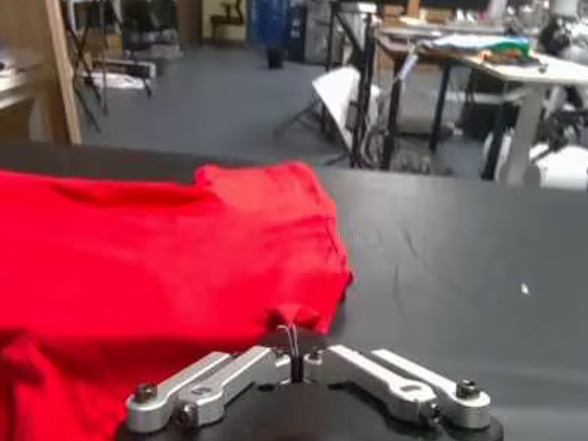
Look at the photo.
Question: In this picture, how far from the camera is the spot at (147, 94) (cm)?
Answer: Roughly 440.5 centimetres from the viewpoint.

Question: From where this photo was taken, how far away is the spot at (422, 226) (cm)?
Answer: Roughly 51.1 centimetres from the viewpoint.

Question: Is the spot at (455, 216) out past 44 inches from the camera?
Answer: Nope

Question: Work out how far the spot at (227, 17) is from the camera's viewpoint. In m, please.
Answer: 7.135 metres or so.

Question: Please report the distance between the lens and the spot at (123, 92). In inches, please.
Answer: 173.1 inches from the camera.

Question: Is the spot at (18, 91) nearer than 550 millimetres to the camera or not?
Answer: Nope

